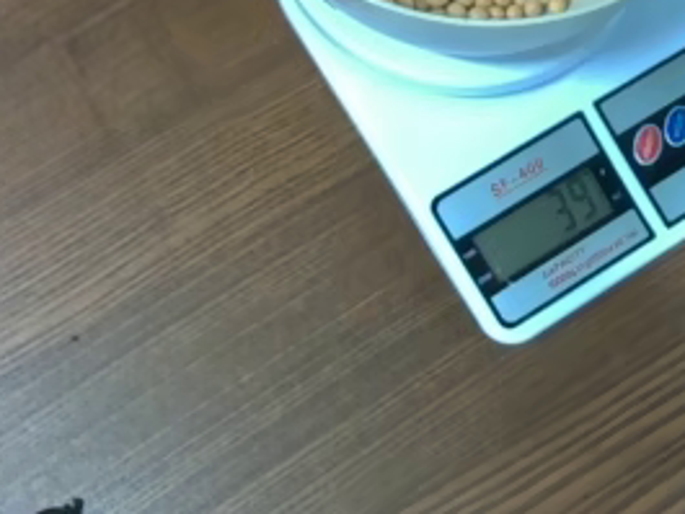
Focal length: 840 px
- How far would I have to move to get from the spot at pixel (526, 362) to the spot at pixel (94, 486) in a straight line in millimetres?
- about 165 mm
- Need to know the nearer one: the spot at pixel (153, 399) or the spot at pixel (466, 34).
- the spot at pixel (466, 34)
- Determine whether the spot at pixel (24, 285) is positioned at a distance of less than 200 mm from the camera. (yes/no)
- no
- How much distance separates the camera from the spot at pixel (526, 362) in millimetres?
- about 317 mm
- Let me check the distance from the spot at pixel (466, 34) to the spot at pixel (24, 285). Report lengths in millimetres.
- about 196 mm
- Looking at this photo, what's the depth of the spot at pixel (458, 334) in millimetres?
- about 321 mm
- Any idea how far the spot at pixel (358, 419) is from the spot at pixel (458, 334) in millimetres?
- about 50 mm
